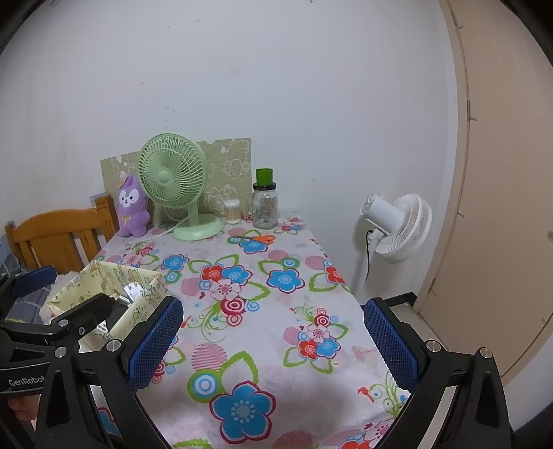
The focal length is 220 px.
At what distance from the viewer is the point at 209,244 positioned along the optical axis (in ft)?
1.993

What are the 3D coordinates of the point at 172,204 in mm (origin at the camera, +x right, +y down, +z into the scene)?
(-290, -58, 564)

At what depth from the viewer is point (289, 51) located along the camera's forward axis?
59.4cm

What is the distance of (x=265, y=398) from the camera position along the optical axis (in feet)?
0.721

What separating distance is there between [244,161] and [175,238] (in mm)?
350

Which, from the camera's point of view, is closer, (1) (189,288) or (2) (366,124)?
(1) (189,288)

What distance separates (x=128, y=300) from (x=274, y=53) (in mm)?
836

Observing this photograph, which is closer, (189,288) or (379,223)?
(189,288)

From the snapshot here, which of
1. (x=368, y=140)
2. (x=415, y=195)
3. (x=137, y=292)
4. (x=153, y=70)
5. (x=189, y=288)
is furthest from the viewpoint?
(x=368, y=140)

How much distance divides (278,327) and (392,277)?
1037 mm

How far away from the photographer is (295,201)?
83.4 centimetres

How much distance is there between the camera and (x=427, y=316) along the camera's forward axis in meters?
1.084

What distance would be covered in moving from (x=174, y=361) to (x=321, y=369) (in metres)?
0.224

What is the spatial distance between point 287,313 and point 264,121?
2.001 feet

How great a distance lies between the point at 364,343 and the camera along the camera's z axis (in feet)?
0.977

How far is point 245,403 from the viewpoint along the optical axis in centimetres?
21.1

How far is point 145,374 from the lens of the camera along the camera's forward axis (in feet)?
0.192

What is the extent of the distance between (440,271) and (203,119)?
1.406 metres

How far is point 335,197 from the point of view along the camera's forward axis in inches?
33.69

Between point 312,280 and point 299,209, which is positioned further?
point 299,209

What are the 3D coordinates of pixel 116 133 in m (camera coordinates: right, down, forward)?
(-0.582, -0.345, 0.595)

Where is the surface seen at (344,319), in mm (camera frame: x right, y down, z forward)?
(122, 168, 351)

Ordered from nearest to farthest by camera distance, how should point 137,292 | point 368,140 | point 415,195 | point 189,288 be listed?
point 137,292 → point 189,288 → point 415,195 → point 368,140
